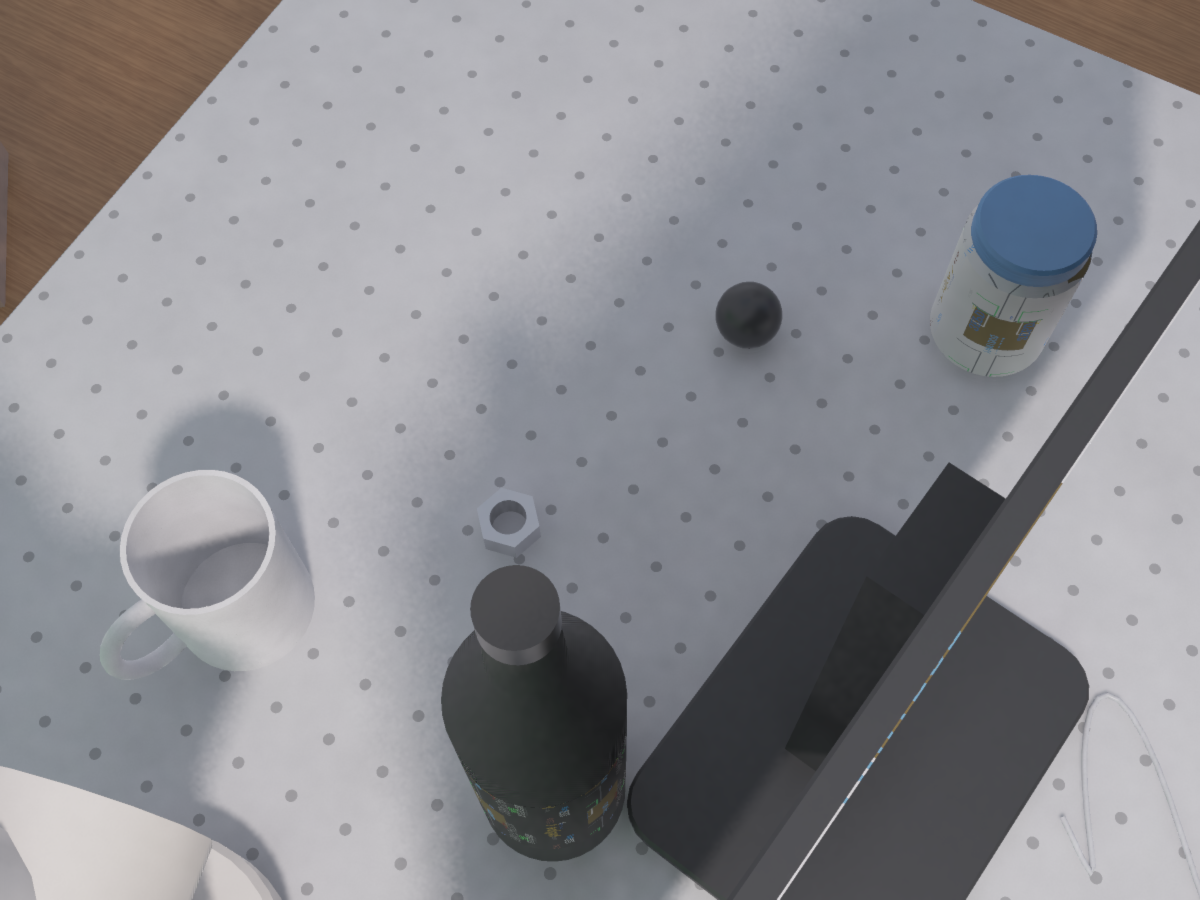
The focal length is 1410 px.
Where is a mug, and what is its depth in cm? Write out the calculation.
Location: (205, 565)
Endpoints: (126, 577), (303, 564)
Apparent size = sqrt((303 - 126)^2 + (577 - 564)^2) = 177 px
True size ≈ 9.3 cm
Distance = focal length * true size / apparent size = 1410 * 9.3 / 177 = 74.1 cm
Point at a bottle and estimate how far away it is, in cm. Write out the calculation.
Location: (538, 718)
Endpoints: (442, 713), (626, 713)
Apparent size = 626 - 442 = 184 px
True size ≈ 7.4 cm
Distance = focal length * true size / apparent size = 1410 * 7.4 / 184 = 56.7 cm
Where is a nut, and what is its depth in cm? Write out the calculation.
Location: (504, 505)
Endpoints: (481, 529), (536, 516)
Apparent size = sqrt((536 - 481)^2 + (529 - 516)^2) = 57 px
True size ≈ 3.2 cm
Distance = focal length * true size / apparent size = 1410 * 3.2 / 57 = 79.2 cm
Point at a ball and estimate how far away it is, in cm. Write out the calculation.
Location: (748, 315)
Endpoints: (717, 304), (780, 325)
Apparent size = sqrt((780 - 717)^2 + (325 - 304)^2) = 66 px
True size ≈ 3.9 cm
Distance = focal length * true size / apparent size = 1410 * 3.9 / 66 = 83.3 cm
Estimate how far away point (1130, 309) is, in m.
0.86
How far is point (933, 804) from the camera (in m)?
0.73
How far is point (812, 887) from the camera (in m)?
0.71
